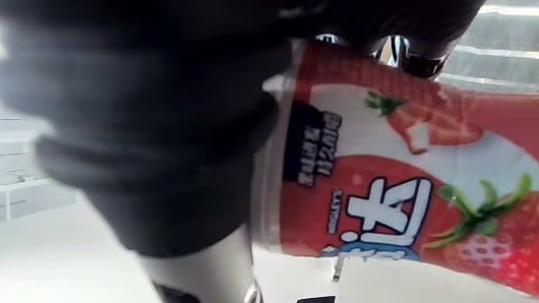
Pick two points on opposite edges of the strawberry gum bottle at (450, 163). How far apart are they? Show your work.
True size ≈ 5.0 cm
Edge pixels: (433, 263), (463, 91)
Apparent size = √((463 - 433)² + (263 - 91)²) = 175 px
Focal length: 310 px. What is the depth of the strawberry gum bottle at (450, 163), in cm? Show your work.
Depth = focal length · true size / apparent size = 310 · 5.0 / 175 = 8.9 cm
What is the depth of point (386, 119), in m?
0.080
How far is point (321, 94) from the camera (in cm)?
7.8
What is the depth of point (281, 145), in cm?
7.6
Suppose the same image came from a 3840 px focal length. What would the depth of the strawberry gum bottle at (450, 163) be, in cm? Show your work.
Depth = focal length · true size / apparent size = 3840 · 5.0 / 175 = 109.7 cm
